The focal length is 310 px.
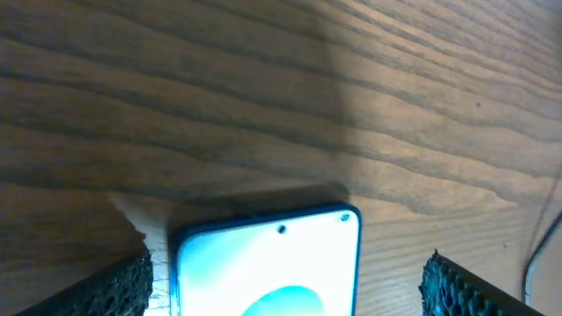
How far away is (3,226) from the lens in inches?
3.14

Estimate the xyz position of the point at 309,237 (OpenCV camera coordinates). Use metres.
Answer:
(0.011, 0.030, 0.117)

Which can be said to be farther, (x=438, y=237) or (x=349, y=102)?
(x=438, y=237)

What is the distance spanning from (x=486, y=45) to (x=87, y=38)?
18.7 centimetres

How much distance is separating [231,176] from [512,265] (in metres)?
0.23

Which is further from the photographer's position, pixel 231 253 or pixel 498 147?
pixel 498 147

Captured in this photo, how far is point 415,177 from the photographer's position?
155 millimetres

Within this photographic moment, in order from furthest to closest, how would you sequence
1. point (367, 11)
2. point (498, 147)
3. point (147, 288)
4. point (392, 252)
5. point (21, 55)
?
point (498, 147), point (392, 252), point (367, 11), point (147, 288), point (21, 55)

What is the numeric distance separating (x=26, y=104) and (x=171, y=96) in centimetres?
3.5

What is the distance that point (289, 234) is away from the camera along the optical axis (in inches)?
4.43

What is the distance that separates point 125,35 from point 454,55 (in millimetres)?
149

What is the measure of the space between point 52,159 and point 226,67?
0.06m

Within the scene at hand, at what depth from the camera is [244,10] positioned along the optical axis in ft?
0.33

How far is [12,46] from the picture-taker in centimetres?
7.6

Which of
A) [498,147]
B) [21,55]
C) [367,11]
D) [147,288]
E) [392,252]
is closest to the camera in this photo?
[21,55]

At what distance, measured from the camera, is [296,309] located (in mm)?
119

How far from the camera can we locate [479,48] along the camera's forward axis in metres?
0.16

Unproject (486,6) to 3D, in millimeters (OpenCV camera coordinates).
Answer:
(110, -81, 162)

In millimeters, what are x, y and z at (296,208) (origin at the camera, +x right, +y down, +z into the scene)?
(6, 20, 122)

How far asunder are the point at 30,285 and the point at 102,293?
0.081ft

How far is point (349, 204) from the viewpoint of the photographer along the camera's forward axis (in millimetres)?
136

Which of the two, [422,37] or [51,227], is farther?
[422,37]

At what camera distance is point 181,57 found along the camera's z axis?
3.69 inches
